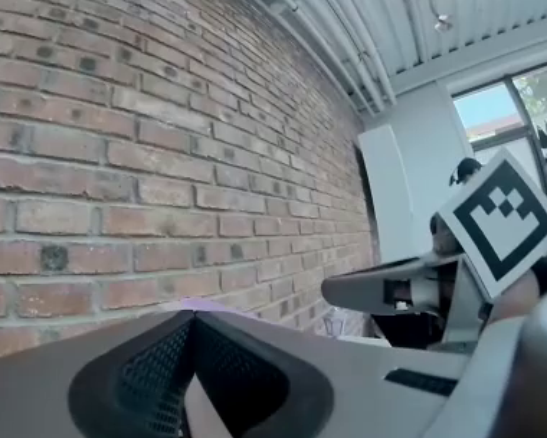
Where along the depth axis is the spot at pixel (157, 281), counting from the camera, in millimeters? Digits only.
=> 327
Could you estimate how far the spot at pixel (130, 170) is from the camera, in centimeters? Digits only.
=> 30.5
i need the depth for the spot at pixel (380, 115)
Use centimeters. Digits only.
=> 281.1
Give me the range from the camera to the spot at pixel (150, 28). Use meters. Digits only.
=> 0.365
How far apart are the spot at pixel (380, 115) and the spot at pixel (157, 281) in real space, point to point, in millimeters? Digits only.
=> 3335
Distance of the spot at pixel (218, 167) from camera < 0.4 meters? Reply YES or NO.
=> NO.
